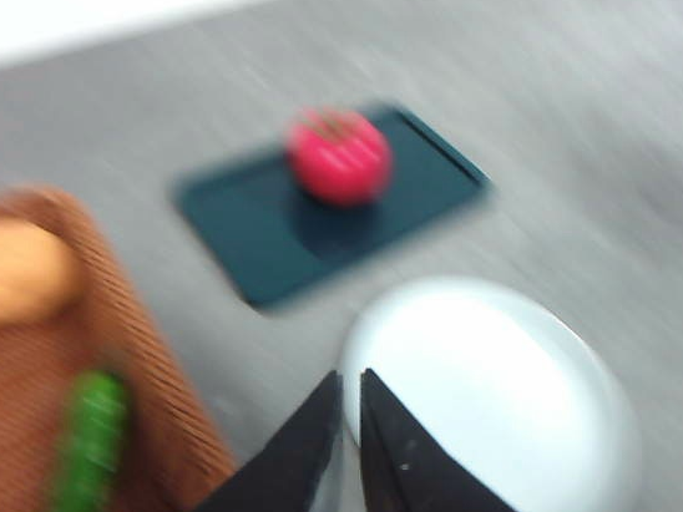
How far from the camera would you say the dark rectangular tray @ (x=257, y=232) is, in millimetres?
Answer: 488 millimetres
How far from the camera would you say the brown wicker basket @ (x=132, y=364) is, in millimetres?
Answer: 348 millimetres
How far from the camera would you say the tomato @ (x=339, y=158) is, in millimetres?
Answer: 477 millimetres
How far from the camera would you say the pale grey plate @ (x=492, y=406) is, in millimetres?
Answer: 394 millimetres
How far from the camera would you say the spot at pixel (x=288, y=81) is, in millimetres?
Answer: 648 millimetres
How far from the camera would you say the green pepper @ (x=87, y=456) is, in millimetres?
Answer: 325 millimetres
